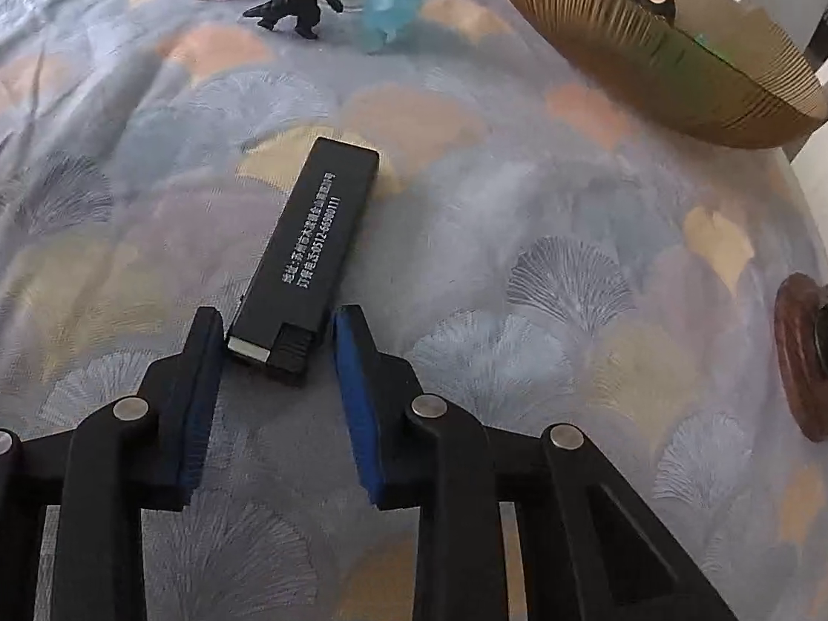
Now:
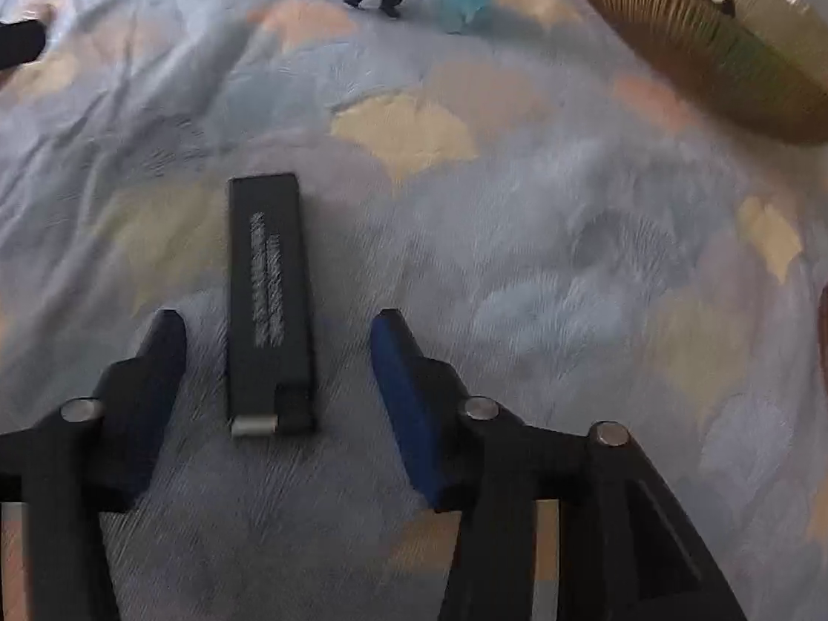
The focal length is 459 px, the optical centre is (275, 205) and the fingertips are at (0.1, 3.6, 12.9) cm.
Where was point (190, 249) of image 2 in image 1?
[97, 308]
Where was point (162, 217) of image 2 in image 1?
[67, 274]
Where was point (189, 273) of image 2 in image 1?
[98, 334]
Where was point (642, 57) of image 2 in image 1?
[578, 67]
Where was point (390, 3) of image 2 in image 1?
[307, 24]
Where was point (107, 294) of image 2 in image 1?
[18, 359]
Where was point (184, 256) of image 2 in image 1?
[91, 316]
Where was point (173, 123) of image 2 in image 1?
[78, 168]
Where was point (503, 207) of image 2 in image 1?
[429, 244]
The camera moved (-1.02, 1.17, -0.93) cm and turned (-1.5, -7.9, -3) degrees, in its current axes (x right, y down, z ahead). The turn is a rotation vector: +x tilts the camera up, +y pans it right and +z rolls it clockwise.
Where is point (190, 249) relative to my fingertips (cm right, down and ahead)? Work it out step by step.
Match in image 1: (97, 308)
Lens distortion: too large to triangulate
Depth by eye ≈ 14.7 cm
Right of the camera = (x − centre x) × depth ÷ focal length = (190 − 275) × 14.7 ÷ 459 = -2.7 cm
Down from the camera = (y − centre y) × depth ÷ focal length = (249 − 205) × 14.7 ÷ 459 = 1.4 cm
From the fingertips = (right, down, depth) − fingertips = (-2.7, 1.4, 14.7) − (0.1, 3.6, 12.9) = (-2.8, -2.2, 1.8) cm
Would closing now pinch that exact spot? no
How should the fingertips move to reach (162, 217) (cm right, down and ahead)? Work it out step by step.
Match in image 1: (67, 274)
Lens distortion: too large to triangulate
Depth by eye ≈ 15.6 cm
Right of the camera = (x − centre x) × depth ÷ focal length = (162 − 275) × 15.6 ÷ 459 = -3.8 cm
Down from the camera = (y − centre y) × depth ÷ focal length = (217 − 205) × 15.6 ÷ 459 = 0.4 cm
From the fingertips = (right, down, depth) − fingertips = (-3.8, 0.4, 15.6) − (0.1, 3.6, 12.9) = (-3.9, -3.2, 2.7) cm
Would closing now pinch that exact spot? no
